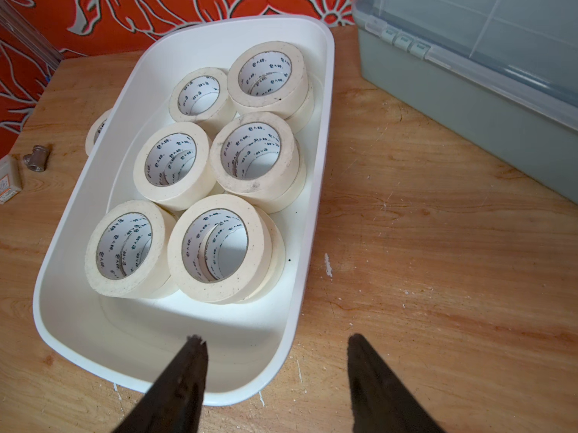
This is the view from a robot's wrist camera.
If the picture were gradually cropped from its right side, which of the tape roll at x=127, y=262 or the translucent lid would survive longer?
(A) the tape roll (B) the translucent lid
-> (A)
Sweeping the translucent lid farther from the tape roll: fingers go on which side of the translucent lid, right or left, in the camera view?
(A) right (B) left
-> (B)
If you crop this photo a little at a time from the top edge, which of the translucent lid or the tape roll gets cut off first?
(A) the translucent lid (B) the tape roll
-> (A)
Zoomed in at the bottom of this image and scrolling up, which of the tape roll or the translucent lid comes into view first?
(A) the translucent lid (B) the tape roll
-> (B)
